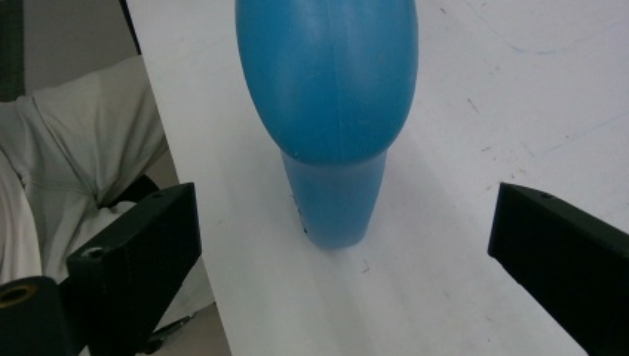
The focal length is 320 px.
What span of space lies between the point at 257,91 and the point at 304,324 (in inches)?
6.60

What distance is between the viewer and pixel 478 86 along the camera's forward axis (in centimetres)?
26.5

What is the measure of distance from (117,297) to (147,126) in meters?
0.476

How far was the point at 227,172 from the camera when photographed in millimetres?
253

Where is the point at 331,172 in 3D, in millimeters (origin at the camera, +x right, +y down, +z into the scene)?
(5, -1, 101)

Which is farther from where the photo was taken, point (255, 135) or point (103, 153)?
point (103, 153)

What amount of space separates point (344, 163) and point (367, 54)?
3.1cm

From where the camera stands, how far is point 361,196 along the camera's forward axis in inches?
5.26

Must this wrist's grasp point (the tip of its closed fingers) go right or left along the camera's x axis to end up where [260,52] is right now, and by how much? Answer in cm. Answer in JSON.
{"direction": "left", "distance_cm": 2.3}

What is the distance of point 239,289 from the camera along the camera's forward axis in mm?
219

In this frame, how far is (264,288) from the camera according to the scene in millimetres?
218

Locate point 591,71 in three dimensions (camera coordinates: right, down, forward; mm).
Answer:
(227, -87, 263)

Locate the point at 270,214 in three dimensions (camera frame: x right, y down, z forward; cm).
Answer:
(-3.2, 2.7, 23.7)

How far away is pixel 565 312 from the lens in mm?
73

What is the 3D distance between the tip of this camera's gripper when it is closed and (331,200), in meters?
0.018

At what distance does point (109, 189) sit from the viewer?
0.471 m

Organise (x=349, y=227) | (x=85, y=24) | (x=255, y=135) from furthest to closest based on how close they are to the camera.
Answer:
1. (x=85, y=24)
2. (x=255, y=135)
3. (x=349, y=227)

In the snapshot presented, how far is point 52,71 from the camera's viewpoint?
1.155m

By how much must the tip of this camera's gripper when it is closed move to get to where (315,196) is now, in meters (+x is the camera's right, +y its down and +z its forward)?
(-0.008, 0.001, 0.016)

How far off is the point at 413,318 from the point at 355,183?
0.133 m

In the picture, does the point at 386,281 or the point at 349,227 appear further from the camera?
the point at 386,281

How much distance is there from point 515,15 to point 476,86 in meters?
0.090

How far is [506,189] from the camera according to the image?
0.090 metres

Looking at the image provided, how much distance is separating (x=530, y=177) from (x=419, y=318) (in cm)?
13.1

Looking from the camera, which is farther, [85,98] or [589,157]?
[85,98]

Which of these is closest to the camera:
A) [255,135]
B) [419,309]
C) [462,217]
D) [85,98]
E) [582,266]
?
[582,266]

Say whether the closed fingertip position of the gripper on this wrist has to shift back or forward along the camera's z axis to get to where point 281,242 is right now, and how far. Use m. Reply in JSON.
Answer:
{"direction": "forward", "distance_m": 0.116}
